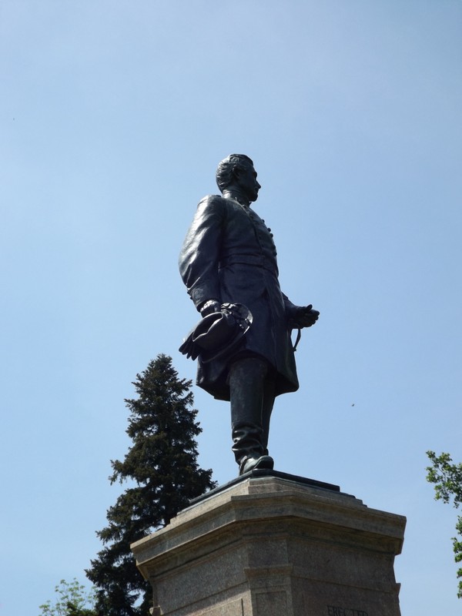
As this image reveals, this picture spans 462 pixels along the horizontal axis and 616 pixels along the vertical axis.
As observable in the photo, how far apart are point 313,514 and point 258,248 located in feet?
8.13

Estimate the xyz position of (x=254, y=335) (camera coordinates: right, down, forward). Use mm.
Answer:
(179, 208, 6027)

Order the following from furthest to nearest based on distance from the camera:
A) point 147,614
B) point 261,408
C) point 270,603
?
point 147,614 > point 261,408 > point 270,603

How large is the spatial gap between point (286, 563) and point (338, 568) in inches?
19.7

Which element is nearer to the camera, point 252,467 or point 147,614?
point 252,467

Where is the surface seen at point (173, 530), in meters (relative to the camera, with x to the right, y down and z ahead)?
(-0.39, 1.52, 5.39)

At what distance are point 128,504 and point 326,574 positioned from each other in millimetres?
19113

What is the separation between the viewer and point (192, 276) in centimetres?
623

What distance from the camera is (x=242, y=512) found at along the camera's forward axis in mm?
4914

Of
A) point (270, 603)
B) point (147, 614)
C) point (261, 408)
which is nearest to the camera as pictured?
point (270, 603)

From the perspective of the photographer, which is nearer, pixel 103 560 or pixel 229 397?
pixel 229 397

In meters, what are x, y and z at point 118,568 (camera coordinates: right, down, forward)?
(-3.23, 7.47, 22.67)

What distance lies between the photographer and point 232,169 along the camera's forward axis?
7.23 meters

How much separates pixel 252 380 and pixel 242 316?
508mm

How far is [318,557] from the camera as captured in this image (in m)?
5.04

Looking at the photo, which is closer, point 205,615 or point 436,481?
point 205,615

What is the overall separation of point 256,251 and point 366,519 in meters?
2.41

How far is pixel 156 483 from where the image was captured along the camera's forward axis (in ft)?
77.3

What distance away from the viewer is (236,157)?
729cm

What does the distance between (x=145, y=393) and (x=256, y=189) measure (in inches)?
777

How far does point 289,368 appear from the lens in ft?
20.7

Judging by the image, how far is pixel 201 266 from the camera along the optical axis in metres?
6.23

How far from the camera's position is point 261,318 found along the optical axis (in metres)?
6.18
